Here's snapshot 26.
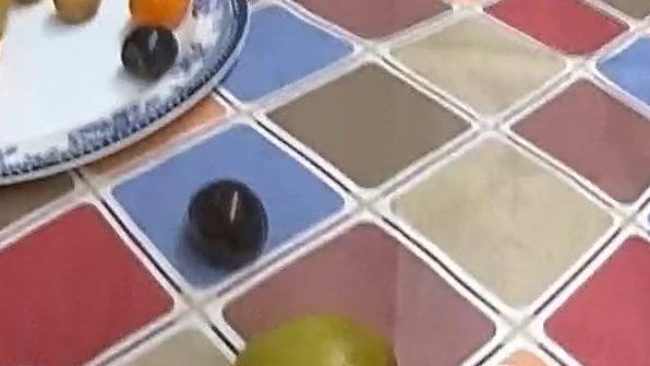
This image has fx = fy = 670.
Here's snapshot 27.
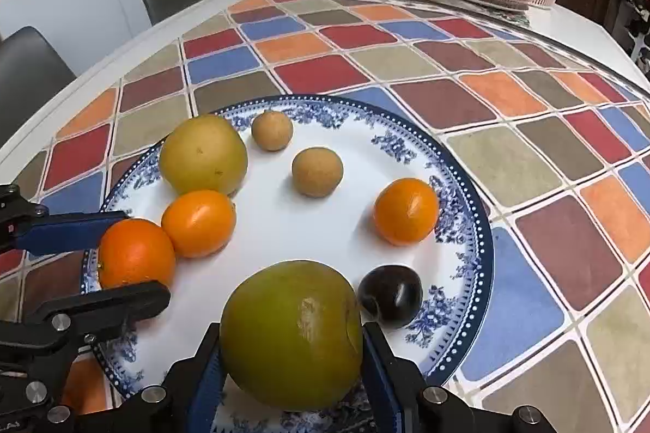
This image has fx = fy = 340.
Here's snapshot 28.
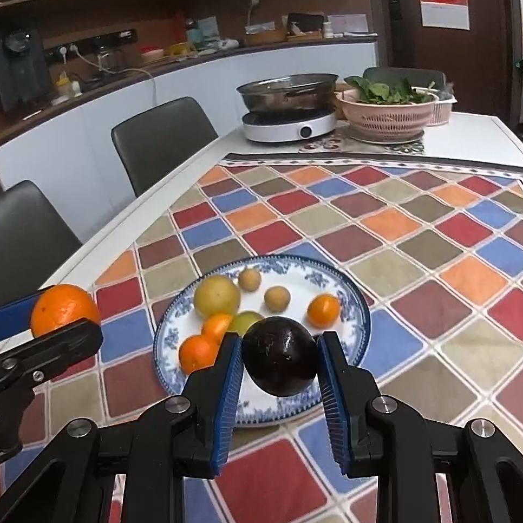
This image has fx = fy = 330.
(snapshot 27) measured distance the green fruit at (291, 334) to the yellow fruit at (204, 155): 4.2 in
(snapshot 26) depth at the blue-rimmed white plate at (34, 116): 11.8 in
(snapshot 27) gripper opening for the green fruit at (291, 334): 1.7 in
